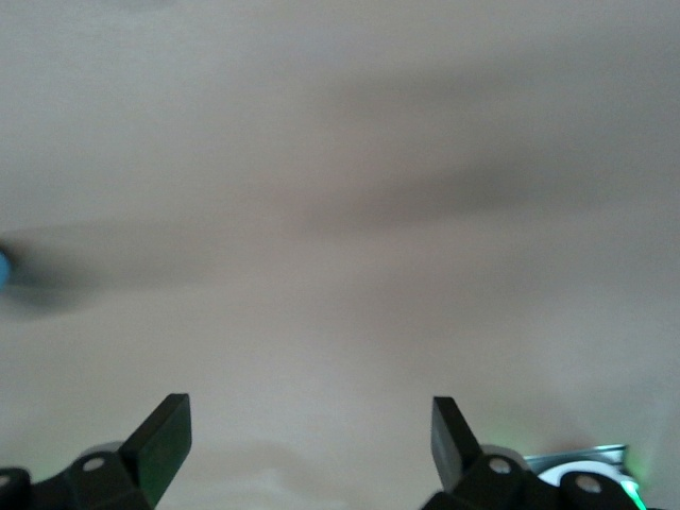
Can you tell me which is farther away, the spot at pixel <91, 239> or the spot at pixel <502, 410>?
the spot at pixel <502, 410>
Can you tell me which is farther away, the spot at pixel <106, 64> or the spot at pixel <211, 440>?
the spot at pixel <211, 440>
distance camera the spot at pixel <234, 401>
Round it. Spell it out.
fifty-three centimetres
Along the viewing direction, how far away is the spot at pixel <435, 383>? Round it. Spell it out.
fifty-two centimetres
